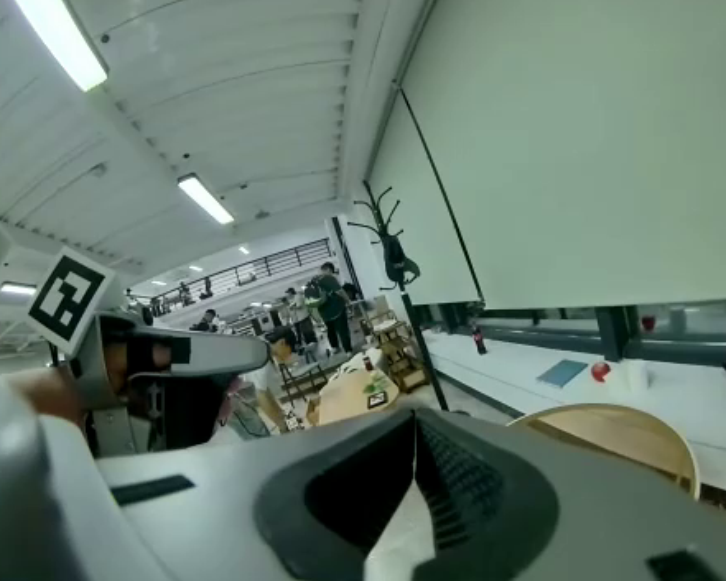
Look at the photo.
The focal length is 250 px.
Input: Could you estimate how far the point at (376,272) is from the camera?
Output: 3.61 m
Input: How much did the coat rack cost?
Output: The photo can't show what the coat rack cost, so I can't tell.
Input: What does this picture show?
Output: It shows a gripper's-eye view of a bright, busy indoor room with people, wooden furniture, a coat rack and a white ledge with a few items on it.
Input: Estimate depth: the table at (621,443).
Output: 0.43 m
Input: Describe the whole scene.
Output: A tilted, wide-angle view shows a large indoor space with a white ceiling, long bright lights and a railed upper level, where several people are gathered in the background. On the right, a large pale panel rises above a white ledge holding a dark bottle, a blue flat item and a red round object, with a coat rack standing nearby. Grey and black gripper parts fill the foreground, and a black-and-white square marker is visible on the left.
